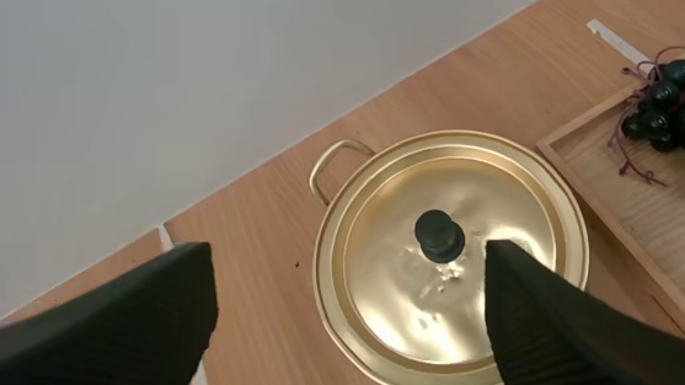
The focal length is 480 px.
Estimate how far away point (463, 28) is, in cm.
46.6
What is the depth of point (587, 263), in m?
0.266
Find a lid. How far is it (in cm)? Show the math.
Position in the image: (490, 219)
Edge pixels: (356, 365), (532, 154)
Apparent size = √((532 - 356)² + (365 - 154)²) = 275 px
Actual size ≈ 16.8 cm
Depth = focal length × actual size / apparent size = 480 × 16.8 / 275 = 29.3 cm
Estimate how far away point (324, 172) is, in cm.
44.3
